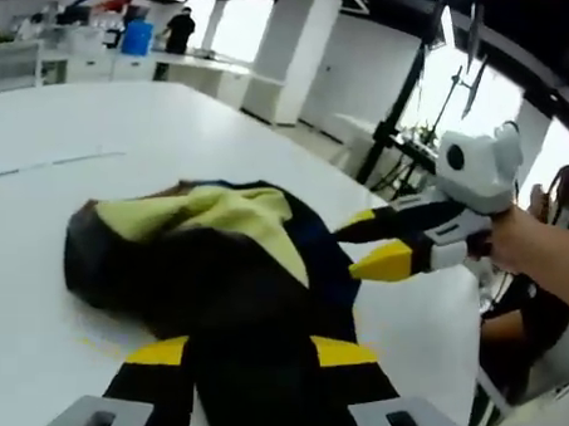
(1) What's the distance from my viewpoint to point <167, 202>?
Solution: 0.18 m
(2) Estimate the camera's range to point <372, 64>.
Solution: 3.95 m
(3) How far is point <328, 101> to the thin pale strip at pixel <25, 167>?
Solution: 4.91 m
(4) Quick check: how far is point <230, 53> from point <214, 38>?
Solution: 0.66 m
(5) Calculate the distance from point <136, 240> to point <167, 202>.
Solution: 0.04 m
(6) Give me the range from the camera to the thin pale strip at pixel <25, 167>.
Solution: 0.22 m
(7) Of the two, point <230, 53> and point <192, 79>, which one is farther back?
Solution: point <230, 53>
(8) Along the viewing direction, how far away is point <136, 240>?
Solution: 0.16 m
